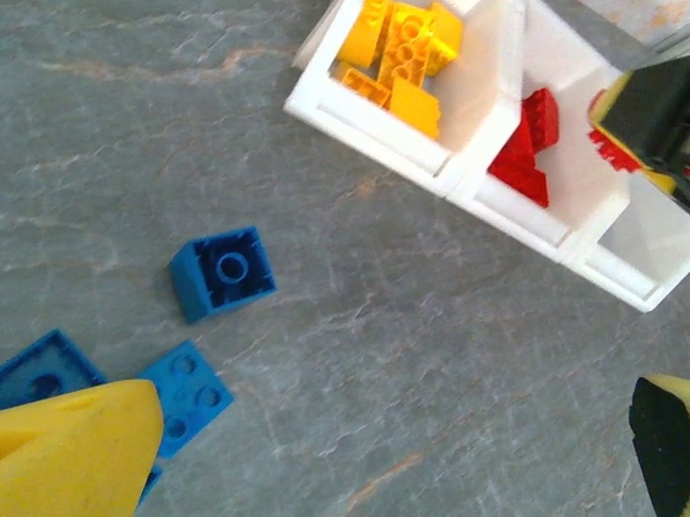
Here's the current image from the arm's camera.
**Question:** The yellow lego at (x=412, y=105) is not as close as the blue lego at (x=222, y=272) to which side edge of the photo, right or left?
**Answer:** Left

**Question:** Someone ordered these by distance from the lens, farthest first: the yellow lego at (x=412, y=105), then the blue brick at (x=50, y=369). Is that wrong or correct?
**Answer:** Correct

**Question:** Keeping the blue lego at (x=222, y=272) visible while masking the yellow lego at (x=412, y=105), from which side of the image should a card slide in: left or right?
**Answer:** Right

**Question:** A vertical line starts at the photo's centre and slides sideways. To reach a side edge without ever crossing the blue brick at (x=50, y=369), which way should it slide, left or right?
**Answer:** Right

